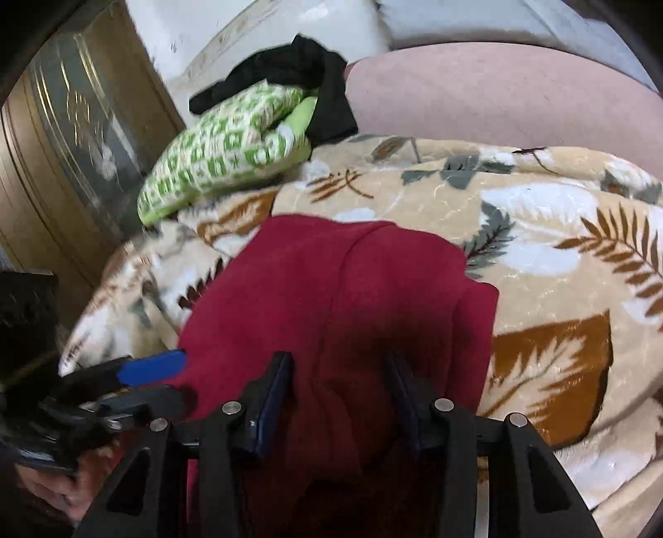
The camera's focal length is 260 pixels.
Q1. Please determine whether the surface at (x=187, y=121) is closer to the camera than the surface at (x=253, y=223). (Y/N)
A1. N

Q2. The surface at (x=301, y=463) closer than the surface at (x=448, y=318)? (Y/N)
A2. Y

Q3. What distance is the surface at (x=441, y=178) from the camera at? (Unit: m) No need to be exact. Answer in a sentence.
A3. The surface at (x=441, y=178) sits 0.23 metres from the camera.

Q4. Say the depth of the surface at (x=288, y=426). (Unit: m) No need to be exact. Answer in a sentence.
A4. The range from the camera to the surface at (x=288, y=426) is 0.10 metres.

